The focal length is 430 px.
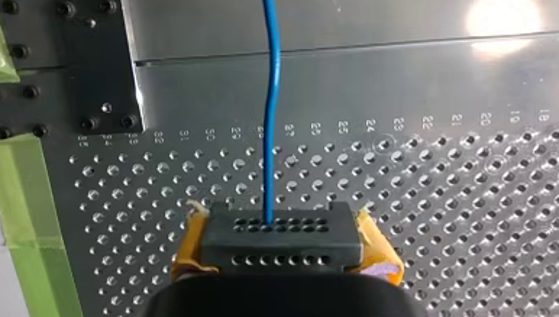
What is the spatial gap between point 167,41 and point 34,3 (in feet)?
0.315

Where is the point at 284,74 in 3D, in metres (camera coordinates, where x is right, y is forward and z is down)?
(0.004, 0.312, -0.060)

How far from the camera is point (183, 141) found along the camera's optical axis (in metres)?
0.332

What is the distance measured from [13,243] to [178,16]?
0.240 meters

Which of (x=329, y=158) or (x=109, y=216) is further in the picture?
(x=109, y=216)

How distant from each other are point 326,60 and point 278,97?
43mm

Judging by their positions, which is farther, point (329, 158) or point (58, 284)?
point (58, 284)

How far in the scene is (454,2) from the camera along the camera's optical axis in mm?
292

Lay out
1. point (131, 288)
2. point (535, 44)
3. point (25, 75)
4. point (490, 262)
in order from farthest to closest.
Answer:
point (131, 288), point (490, 262), point (25, 75), point (535, 44)

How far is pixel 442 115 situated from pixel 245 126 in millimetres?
143

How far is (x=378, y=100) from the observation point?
315 millimetres

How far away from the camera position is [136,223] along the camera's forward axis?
35.5cm

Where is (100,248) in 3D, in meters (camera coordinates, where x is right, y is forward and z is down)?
(-0.150, 0.364, 0.075)

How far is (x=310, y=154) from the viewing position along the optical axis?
33.0cm

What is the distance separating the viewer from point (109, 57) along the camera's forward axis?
31.1 cm

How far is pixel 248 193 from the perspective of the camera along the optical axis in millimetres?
342

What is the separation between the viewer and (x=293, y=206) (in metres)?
0.344
